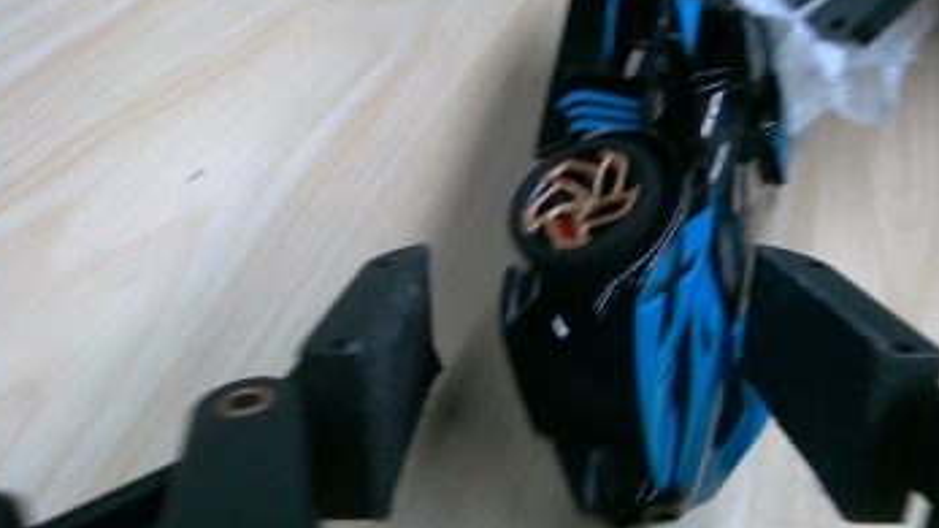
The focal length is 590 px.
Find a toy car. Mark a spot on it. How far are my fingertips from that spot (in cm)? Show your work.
Where the fingertips would meet: pixel (588, 288), depth ~ 11.4 cm
Toy car: pixel (623, 304), depth ~ 7.9 cm
Ahead = object depth - fingertip depth = 7.9 - 11.4 = -3.5 cm
Right of the fingertips ~ 0.2 cm
Down from the fingertips ~ 0.0 cm
Distance = sqrt(ahead**2 + right**2 + down**2) = sqrt((-3.5)**2 + 0.2**2 + 0.0**2) = 3.5 cm
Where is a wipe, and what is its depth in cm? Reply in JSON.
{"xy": [842, 79], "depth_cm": 13.9}
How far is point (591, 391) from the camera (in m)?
0.082
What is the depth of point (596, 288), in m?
0.081
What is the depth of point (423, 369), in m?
0.093
